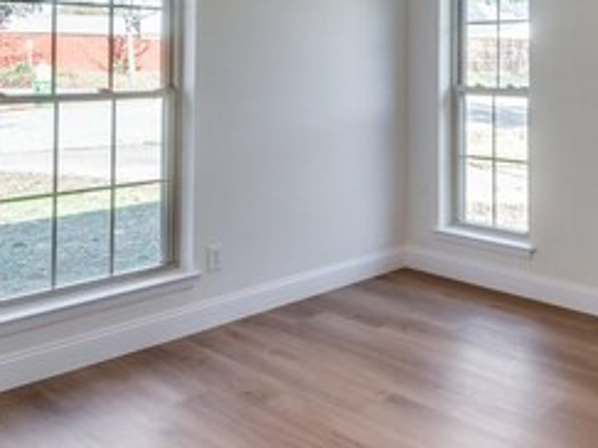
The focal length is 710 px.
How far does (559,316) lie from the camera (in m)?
3.88

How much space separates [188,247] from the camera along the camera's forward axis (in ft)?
13.2

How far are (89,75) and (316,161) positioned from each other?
1.35m

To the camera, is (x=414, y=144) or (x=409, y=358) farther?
(x=414, y=144)

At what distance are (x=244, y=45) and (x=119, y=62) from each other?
0.64 metres

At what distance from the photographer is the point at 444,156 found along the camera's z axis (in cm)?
461

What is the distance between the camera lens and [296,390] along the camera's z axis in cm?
329

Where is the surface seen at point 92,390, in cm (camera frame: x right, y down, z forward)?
(-82, 67, 351)

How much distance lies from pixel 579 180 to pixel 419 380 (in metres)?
1.48

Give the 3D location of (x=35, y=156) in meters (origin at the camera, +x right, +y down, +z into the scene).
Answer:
(-1.14, -0.34, 3.59)

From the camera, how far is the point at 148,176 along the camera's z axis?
156 inches

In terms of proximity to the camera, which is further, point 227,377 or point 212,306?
point 212,306

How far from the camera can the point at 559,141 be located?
387 cm

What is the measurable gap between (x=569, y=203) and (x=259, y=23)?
204cm

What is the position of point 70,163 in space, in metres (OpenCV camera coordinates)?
(-1.02, -0.32, 3.70)

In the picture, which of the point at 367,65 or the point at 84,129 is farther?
the point at 367,65

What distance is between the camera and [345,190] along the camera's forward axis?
458 centimetres

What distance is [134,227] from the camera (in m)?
3.96

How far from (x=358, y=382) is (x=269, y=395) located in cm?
37

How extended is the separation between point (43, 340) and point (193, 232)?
2.65 feet

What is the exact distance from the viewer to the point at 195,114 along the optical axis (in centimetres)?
388
